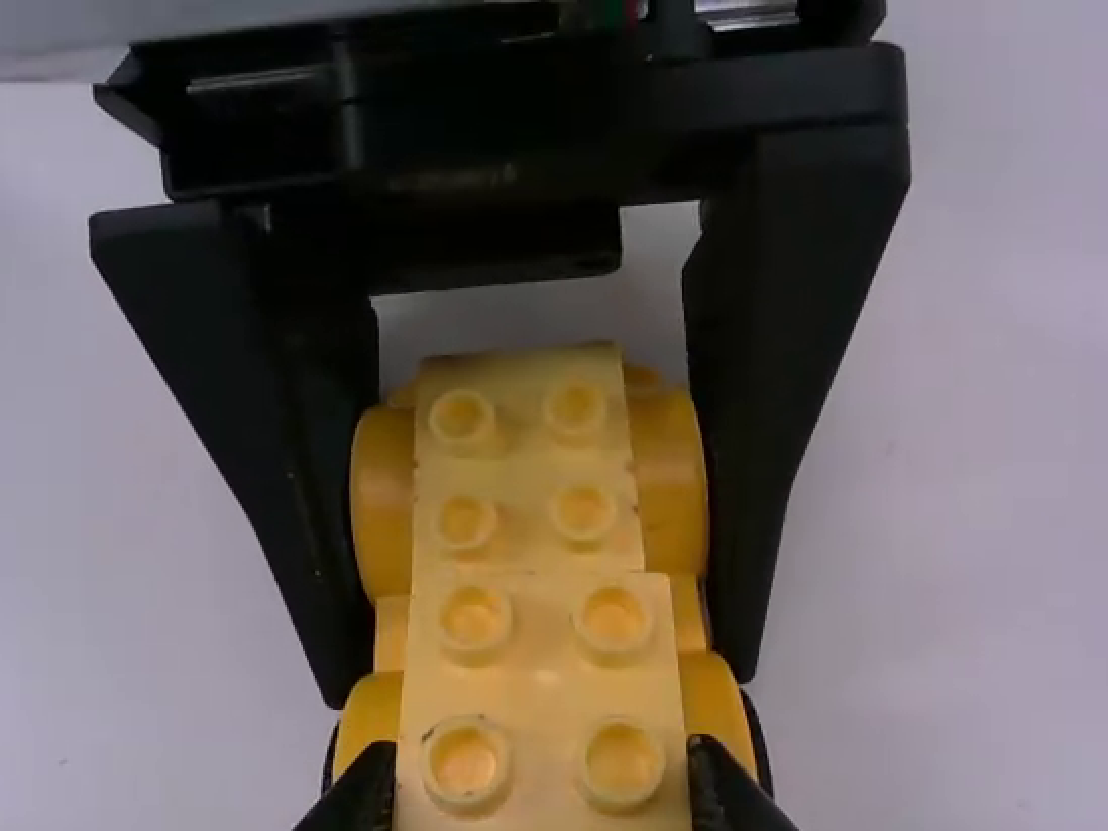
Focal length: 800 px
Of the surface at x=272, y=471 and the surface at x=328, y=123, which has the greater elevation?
the surface at x=328, y=123

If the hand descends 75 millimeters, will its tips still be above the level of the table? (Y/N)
N

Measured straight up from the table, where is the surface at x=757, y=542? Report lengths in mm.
approximately 33 millimeters

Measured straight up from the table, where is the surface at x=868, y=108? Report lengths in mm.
approximately 76 millimeters

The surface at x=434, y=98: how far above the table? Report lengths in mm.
approximately 77 millimeters

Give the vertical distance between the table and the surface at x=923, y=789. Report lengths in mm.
approximately 0 millimeters

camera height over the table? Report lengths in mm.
approximately 138 millimeters

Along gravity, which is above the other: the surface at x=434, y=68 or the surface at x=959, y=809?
the surface at x=434, y=68

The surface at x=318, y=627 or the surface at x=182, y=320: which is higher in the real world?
the surface at x=182, y=320

